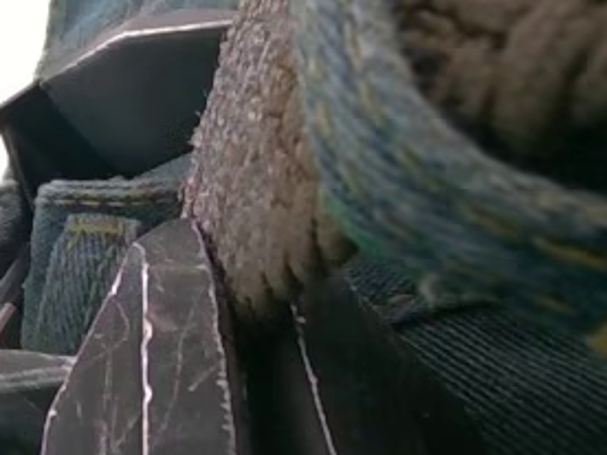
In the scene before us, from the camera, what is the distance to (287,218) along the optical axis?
69mm

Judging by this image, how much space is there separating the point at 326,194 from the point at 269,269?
0.042 feet

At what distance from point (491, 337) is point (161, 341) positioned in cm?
6.2

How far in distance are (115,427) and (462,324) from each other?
7.0cm

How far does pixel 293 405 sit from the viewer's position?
0.231 feet

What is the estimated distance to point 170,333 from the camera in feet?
0.232

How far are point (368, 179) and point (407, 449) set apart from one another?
22 millimetres

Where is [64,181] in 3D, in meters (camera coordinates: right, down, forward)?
(-0.048, -0.009, 0.169)

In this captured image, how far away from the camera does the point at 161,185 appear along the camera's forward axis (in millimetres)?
139

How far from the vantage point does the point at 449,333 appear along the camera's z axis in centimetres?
12.5

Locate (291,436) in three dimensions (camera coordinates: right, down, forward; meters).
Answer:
(-0.001, 0.016, 0.070)

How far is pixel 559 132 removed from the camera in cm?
5.5

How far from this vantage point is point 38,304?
15.5 cm

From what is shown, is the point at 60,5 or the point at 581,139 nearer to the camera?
the point at 581,139

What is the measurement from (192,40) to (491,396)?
75 millimetres

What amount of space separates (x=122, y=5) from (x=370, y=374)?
25.6 cm

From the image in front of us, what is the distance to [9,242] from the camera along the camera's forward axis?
0.165 meters

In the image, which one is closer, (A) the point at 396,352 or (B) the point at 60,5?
(A) the point at 396,352

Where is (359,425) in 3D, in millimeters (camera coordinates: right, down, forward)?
(4, 15, 67)

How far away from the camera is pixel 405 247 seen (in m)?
0.059
